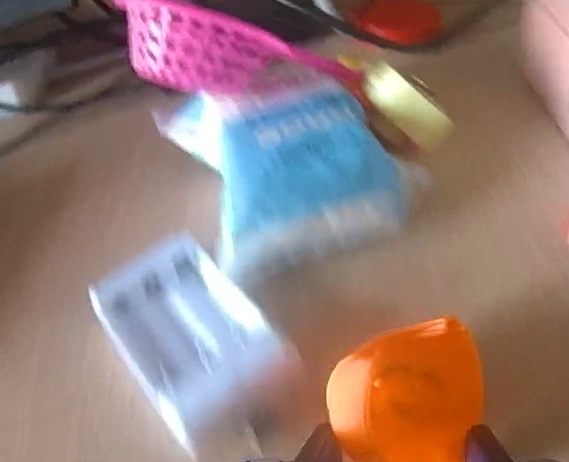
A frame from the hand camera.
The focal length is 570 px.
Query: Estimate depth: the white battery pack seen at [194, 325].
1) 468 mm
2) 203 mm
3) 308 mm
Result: 2
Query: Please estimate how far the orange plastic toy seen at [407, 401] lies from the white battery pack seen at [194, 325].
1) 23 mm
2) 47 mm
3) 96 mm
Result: 3
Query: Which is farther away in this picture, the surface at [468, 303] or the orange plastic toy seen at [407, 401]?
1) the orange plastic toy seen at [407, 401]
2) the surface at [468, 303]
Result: 2
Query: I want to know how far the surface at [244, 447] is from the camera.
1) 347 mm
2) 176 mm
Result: 2
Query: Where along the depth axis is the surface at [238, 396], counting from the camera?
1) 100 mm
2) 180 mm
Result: 2
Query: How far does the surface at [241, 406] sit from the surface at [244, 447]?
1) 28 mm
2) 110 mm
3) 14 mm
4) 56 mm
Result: 3
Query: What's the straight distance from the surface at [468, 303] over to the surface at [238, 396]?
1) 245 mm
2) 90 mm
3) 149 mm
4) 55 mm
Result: 2
